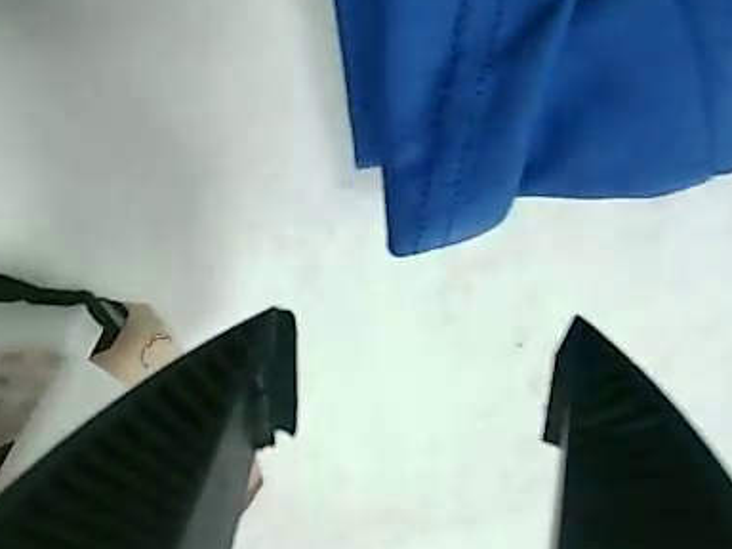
From where this photo was taken, how far away is the point at 534,223?
Options: 202 mm | 107 mm
Answer:
202 mm
In terms of distance to the camera, which is greater: the point at 431,199 or the point at 107,315?
Options: the point at 107,315 | the point at 431,199
Answer:
the point at 107,315
Is the point at 307,485 in front of the point at 94,143, as seen from the camera?
Options: Yes | No
Answer:
No
What's the camera depth reading for the point at 508,361?
Options: 224 mm | 102 mm
Answer:
224 mm
The point at 433,363 is how far from the camera?
Options: 226 mm | 484 mm | 106 mm
Answer:
226 mm
What's the distance between the point at 307,485 and the point at 433,363?
Options: 101 mm | 58 mm
Answer:
58 mm
